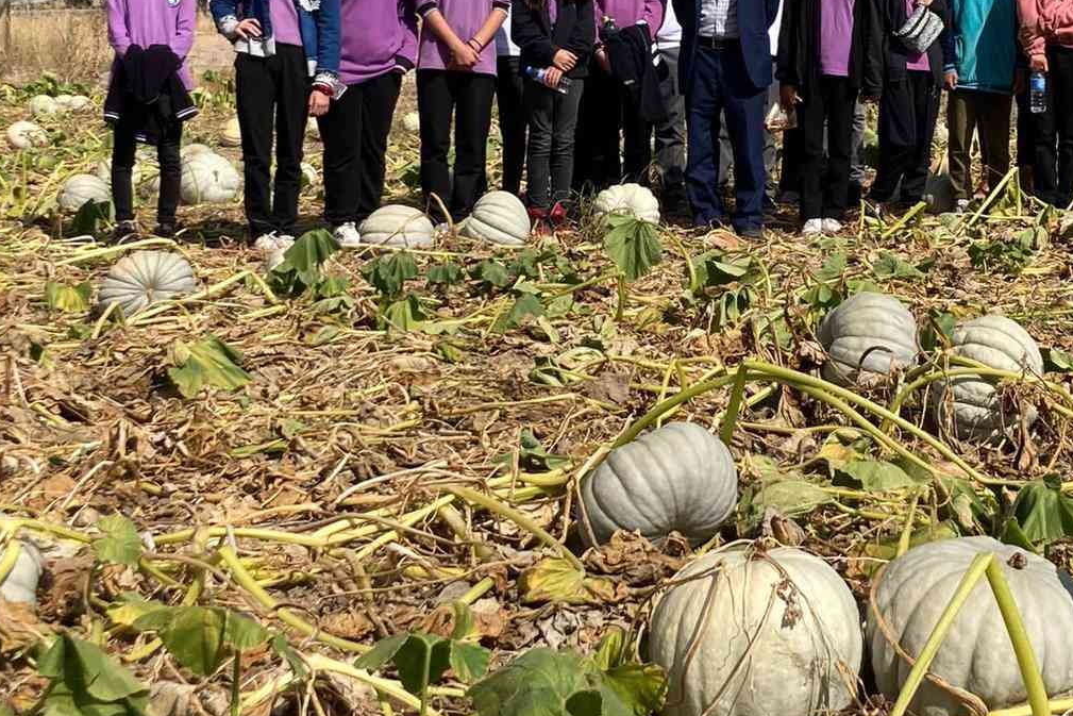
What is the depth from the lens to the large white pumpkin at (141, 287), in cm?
494.9
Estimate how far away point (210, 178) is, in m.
7.660
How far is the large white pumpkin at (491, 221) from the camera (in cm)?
593.0
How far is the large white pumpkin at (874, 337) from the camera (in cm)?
403.9
